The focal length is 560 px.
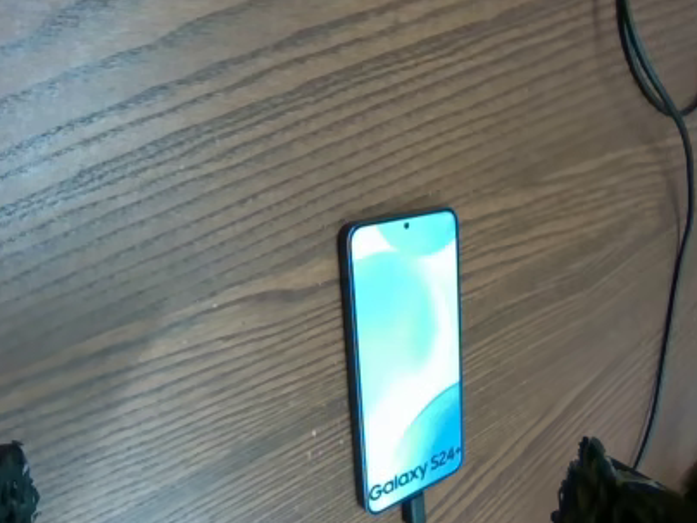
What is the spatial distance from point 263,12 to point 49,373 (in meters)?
0.167

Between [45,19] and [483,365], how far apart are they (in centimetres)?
29.1

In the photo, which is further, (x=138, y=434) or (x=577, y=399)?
(x=577, y=399)

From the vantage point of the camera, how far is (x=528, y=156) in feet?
1.172

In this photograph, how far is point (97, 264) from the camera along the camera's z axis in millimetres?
202

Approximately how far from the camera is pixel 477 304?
34.3 centimetres

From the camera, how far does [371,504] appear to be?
0.969ft

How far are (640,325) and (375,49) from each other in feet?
1.126

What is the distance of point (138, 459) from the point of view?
0.220 m

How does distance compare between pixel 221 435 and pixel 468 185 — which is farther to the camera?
pixel 468 185

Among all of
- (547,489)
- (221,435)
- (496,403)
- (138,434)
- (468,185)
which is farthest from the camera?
(547,489)

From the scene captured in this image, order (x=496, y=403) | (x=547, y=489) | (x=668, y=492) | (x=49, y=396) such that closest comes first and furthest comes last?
(x=668, y=492) → (x=49, y=396) → (x=496, y=403) → (x=547, y=489)

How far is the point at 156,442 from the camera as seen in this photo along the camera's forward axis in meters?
0.223

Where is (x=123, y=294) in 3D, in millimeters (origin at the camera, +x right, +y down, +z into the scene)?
(-87, 13, 209)

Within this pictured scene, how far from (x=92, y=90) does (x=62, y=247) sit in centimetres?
5.7

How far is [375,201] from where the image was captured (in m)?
0.283

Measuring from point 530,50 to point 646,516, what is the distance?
12.58 inches

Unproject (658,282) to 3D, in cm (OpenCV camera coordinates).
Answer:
(25.9, 1.8, 48.7)

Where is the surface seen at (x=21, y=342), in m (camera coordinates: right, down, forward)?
(-0.115, 0.029, 0.188)

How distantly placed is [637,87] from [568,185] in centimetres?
10.9

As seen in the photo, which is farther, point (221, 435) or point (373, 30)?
point (373, 30)

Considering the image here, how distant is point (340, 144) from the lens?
0.874 feet

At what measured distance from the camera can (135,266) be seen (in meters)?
0.211
